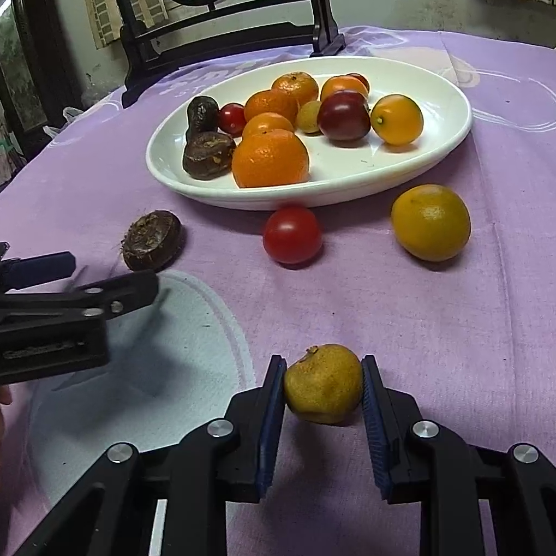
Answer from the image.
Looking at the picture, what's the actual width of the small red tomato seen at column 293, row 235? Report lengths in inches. Looks like 1.1 inches.
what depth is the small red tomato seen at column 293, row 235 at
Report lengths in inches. I'd estimate 6.3 inches.
